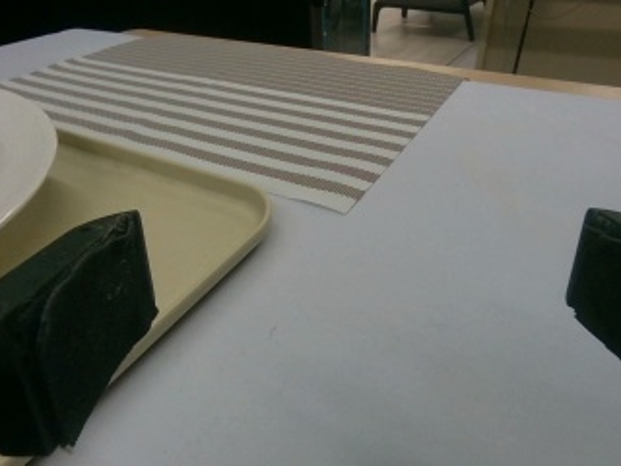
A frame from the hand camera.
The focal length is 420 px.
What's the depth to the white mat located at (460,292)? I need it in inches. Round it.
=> It's 7 inches away.
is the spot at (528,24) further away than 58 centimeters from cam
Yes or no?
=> yes
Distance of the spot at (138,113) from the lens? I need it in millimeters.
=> It's roughly 378 millimeters from the lens.
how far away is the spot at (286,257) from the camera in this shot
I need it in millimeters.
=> Its depth is about 217 millimeters.
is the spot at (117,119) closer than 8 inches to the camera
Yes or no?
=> no
